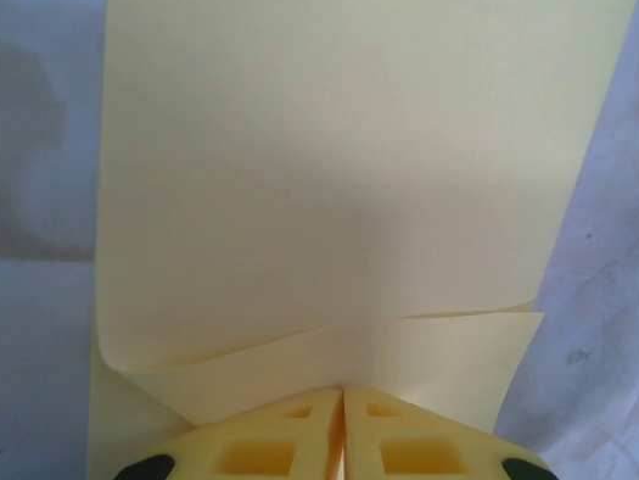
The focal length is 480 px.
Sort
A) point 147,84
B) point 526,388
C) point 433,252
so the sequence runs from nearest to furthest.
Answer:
1. point 147,84
2. point 433,252
3. point 526,388

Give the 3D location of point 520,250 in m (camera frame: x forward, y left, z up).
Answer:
(0.107, -0.046, -0.002)

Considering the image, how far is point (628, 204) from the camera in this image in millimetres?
127

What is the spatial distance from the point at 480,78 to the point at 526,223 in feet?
0.124

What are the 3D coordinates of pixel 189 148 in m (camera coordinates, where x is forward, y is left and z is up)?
(0.061, 0.017, 0.012)

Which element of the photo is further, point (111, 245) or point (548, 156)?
point (548, 156)

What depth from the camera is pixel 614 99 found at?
0.106 meters

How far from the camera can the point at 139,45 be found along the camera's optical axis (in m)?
0.055

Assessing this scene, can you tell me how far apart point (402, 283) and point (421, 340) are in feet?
0.053

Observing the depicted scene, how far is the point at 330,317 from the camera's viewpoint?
0.084m

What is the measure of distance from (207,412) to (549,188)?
84mm

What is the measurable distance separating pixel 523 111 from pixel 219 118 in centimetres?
6.1

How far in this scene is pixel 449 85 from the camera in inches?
3.13

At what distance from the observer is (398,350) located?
96 millimetres

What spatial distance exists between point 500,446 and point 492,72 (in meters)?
0.061

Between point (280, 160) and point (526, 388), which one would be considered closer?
point (280, 160)

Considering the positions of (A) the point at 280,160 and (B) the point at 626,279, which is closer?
(A) the point at 280,160

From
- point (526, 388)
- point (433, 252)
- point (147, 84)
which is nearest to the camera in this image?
point (147, 84)

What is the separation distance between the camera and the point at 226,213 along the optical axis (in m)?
0.067

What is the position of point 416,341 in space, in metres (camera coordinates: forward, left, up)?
(0.099, -0.020, -0.021)

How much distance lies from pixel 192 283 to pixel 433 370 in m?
0.061

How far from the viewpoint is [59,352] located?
0.063 metres

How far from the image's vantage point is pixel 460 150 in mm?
86
